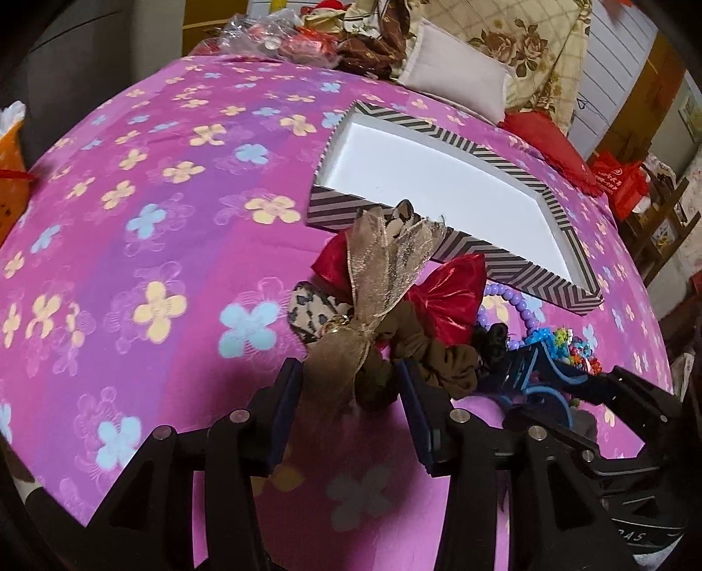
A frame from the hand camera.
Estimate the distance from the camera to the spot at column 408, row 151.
30.3 cm
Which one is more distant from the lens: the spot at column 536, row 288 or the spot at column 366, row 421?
The spot at column 536, row 288
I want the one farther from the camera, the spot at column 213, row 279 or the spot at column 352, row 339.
The spot at column 213, row 279
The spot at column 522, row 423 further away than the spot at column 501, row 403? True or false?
False
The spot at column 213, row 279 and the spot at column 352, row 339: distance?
10.2 cm
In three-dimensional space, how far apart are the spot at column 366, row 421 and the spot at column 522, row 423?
8.2 cm
